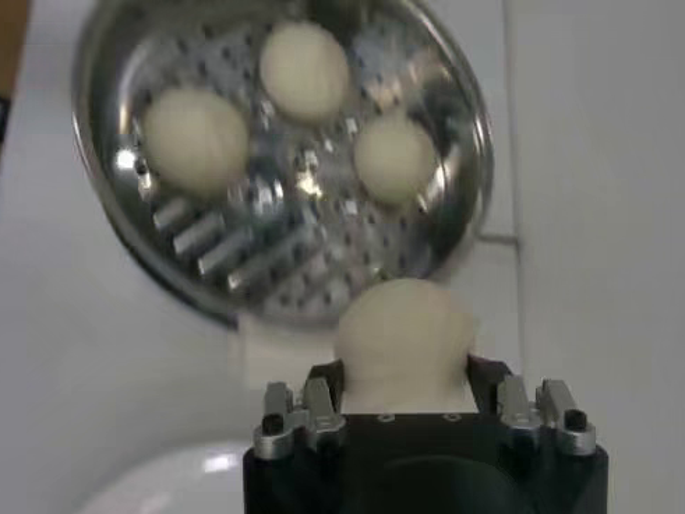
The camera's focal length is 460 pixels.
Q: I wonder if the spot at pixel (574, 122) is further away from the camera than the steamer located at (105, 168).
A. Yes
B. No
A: A.
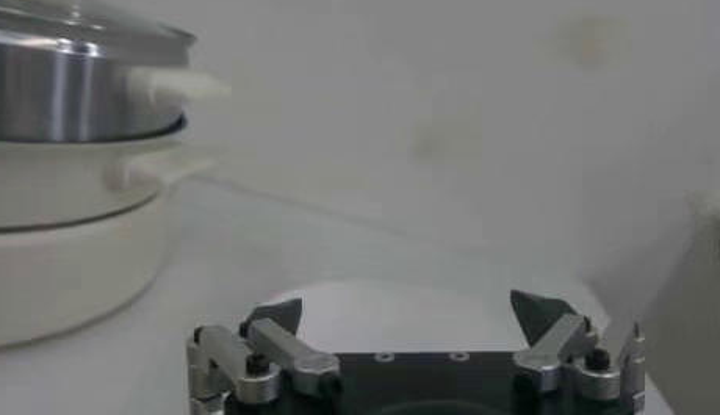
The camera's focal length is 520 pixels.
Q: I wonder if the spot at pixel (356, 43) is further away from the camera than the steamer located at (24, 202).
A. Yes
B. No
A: A.
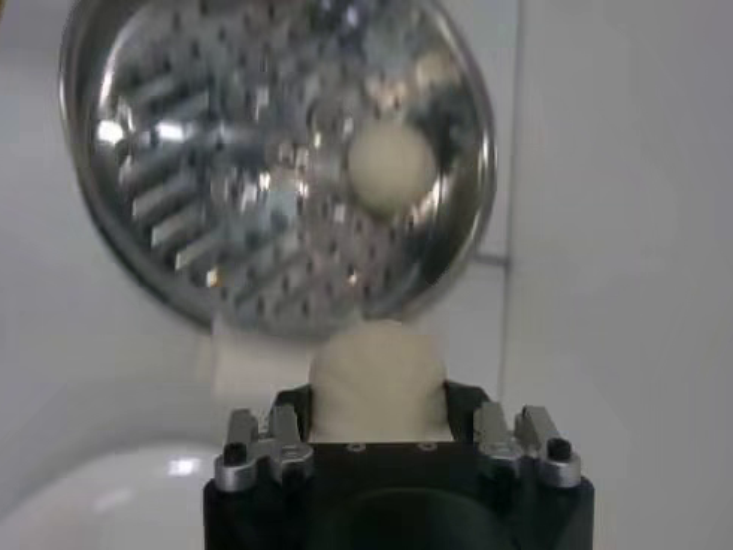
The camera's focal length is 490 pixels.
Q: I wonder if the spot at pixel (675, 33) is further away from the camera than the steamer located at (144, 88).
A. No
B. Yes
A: B.
